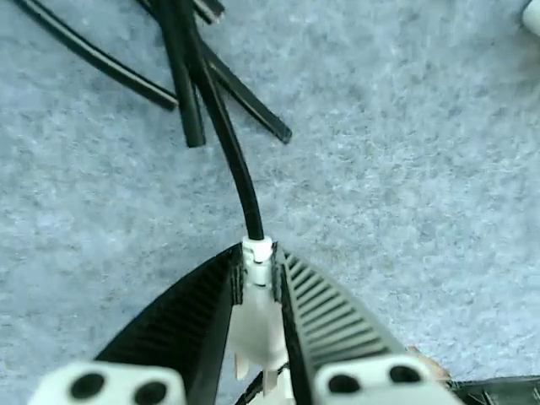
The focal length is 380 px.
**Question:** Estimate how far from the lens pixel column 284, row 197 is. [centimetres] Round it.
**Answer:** About 13 cm

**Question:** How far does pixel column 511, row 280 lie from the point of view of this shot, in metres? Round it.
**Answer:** About 0.17 m

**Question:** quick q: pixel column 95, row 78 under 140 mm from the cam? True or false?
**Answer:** True

